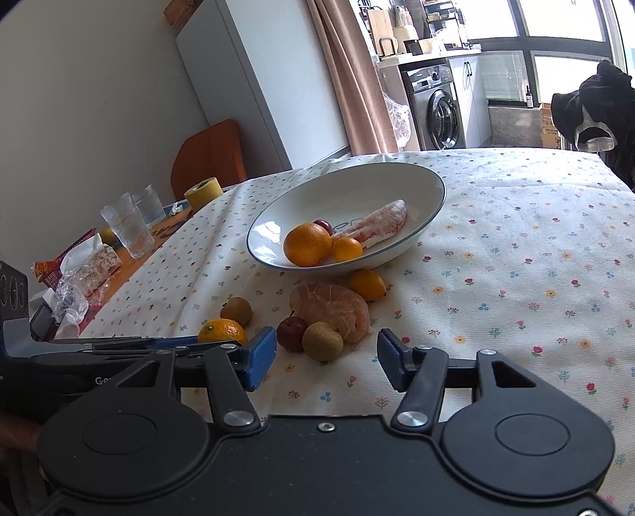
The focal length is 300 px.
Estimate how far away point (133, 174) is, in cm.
111.9
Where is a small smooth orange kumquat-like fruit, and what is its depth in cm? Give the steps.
Location: (368, 283)
Edges: (353, 273), (384, 296)
Size in the image = √((384 − 353)² + (296 − 273)²) = 39 px
Actual size ≈ 2.9 cm
Distance = focal length × actual size ÷ size in the image = 300 × 2.9 ÷ 39 = 22.3 cm
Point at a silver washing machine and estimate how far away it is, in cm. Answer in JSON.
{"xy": [437, 107], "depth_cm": 156.4}
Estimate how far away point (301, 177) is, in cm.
53.6
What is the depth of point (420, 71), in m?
1.39
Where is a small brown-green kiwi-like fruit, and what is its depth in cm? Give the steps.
Location: (322, 340)
Edges: (306, 330), (337, 356)
Size in the image = √((337 − 306)² + (356 − 330)²) = 40 px
Actual size ≈ 2.7 cm
Distance = focal length × actual size ÷ size in the image = 300 × 2.7 ÷ 40 = 20.2 cm
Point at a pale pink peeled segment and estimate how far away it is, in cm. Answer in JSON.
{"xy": [381, 222], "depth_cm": 26.7}
